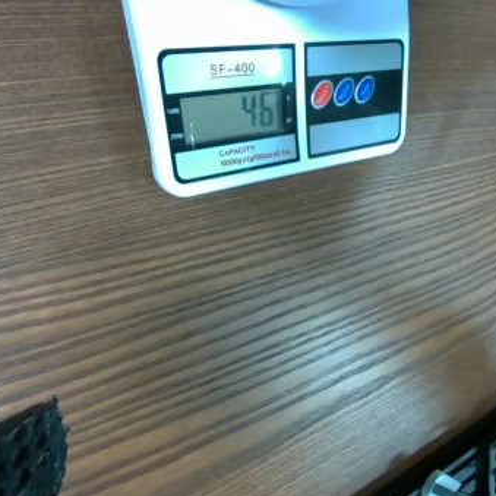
depth at the display (cm): 22
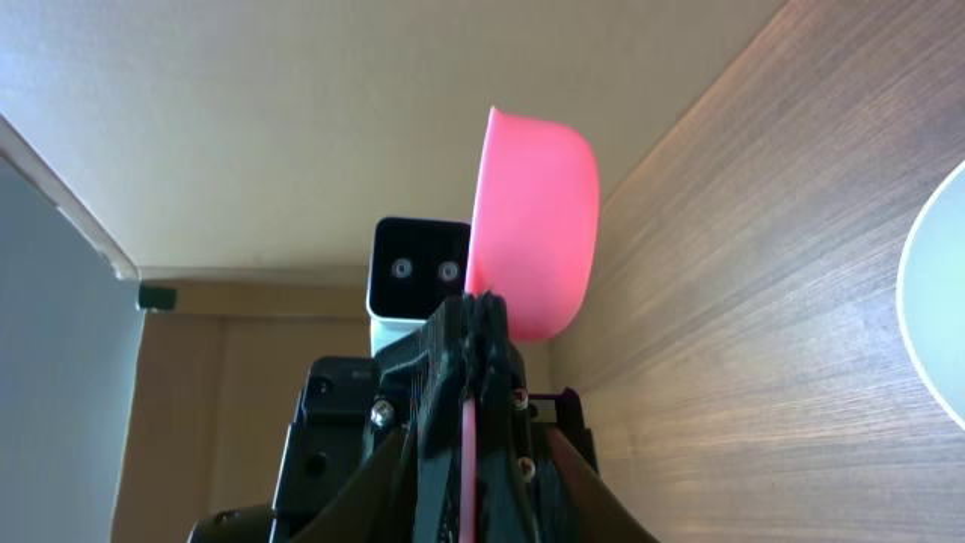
depth at the pink scoop (cm): 13
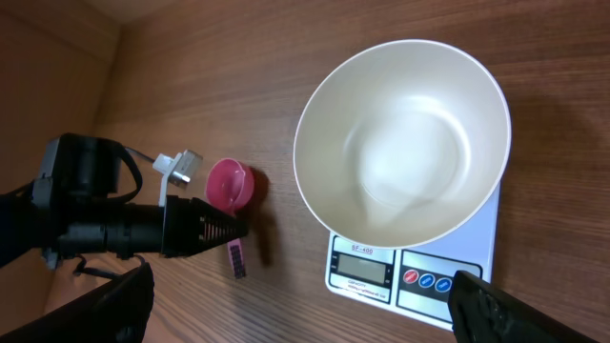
depth at the pink scoop (cm): 44
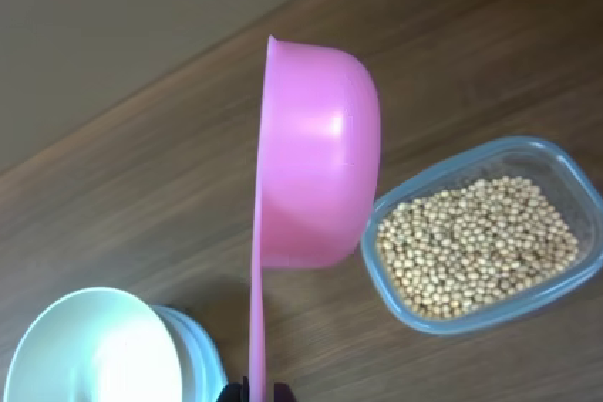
depth at the pink scoop (cm): 12
